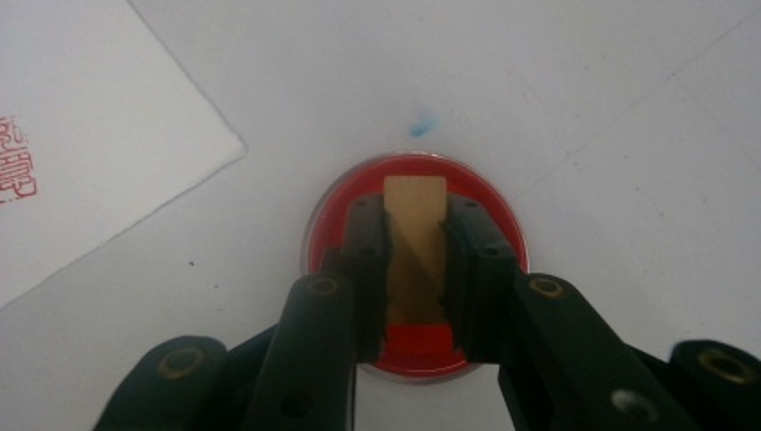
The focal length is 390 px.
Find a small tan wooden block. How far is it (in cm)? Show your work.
Position in the image: (413, 193)
Endpoints: (415, 176), (415, 322)
Apparent size = 322 - 176 = 146 px
Real size ≈ 3.5 cm
Distance = focal length · real size / apparent size = 390 · 3.5 / 146 = 9.3 cm
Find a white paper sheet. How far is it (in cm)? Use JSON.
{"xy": [115, 135], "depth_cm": 14.4}
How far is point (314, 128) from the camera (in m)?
0.154
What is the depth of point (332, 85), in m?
0.159
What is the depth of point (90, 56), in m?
0.149
